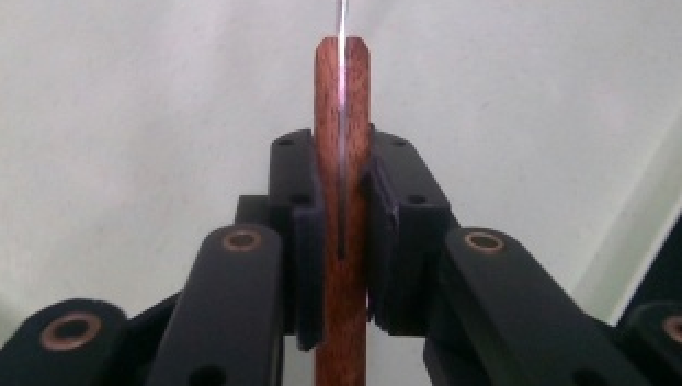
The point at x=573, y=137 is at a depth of 17.0 cm.
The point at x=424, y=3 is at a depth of 16.6 cm.
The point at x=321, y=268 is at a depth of 8.1 cm.
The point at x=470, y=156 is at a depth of 16.0 cm.
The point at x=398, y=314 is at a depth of 8.7 cm.
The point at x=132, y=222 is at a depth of 13.4 cm.
